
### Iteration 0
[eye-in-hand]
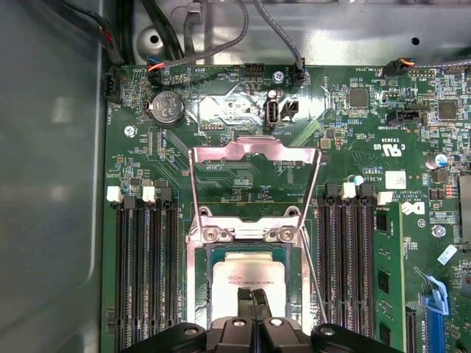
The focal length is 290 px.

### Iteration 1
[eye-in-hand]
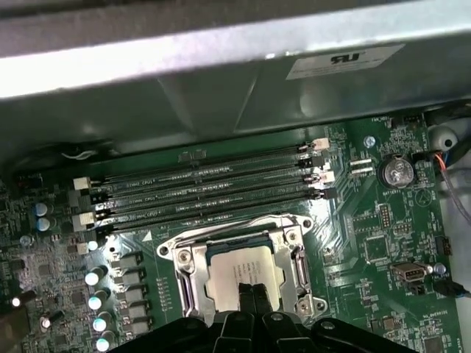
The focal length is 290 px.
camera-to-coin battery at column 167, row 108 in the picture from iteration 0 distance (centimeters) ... 18.1
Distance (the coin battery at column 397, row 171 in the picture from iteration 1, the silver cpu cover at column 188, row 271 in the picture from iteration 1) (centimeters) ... 15.1
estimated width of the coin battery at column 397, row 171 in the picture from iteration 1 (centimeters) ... 2.4
